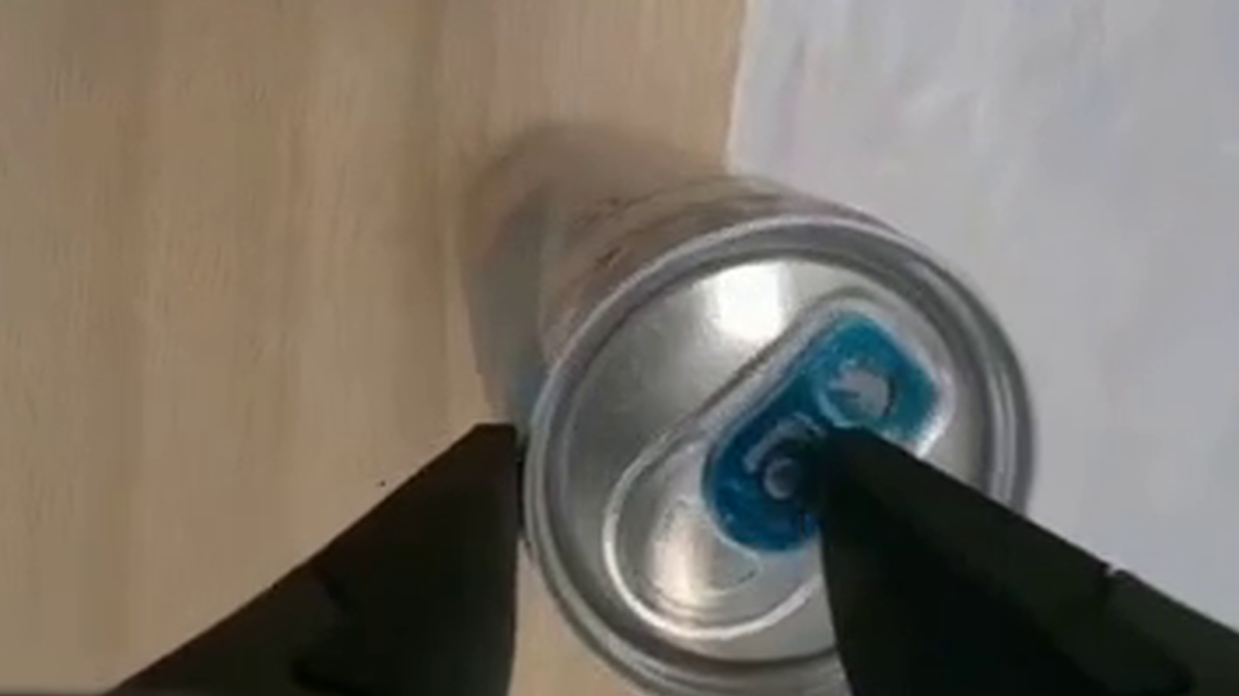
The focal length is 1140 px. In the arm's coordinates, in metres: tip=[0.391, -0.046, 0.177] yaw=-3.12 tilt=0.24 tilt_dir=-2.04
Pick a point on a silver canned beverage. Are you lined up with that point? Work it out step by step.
Silver canned beverage: at (719, 323)
Where the gripper would land: (669, 463)
Gap right in the image ≈ 0.004 m
Gap up in the image ≈ 0.014 m
Image right, in the arm's axes = (cos(yaw), sin(yaw)) = (cos(-3.12), sin(-3.12)) = (-1.000, -0.022)
Image up, in the arm's axes = (-sin(yaw), cos(yaw)) = (0.022, -1.000)
Move = gap right × image right + gap up × image up = 0.004 × (-1.000, -0.022) + 0.014 × (0.022, -1.000) = (-0.004, -0.014) m
Target = tip + move = (0.391, -0.046) + (-0.004, -0.014) = (0.387, -0.060) m
Length of the move = √((-0.004)² + (-0.014)²) = 0.015 m
Lined up (within 0.02 m)? 0.015 < 0.02, so yes
